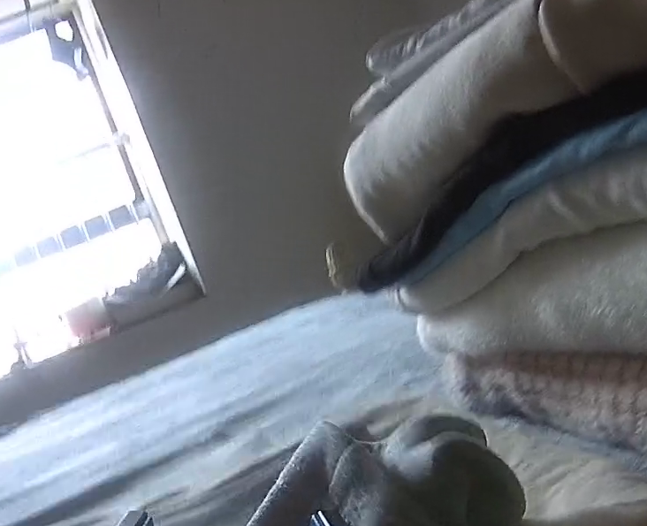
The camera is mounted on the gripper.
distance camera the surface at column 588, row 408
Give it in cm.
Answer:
Approximately 28.5 cm.
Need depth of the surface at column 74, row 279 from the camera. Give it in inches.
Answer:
Around 107.1 in.
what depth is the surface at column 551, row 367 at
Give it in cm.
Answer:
Approximately 30.4 cm.
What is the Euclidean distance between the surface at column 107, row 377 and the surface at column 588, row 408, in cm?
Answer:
Close to 215.6 cm.
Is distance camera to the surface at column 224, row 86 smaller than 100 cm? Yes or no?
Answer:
no
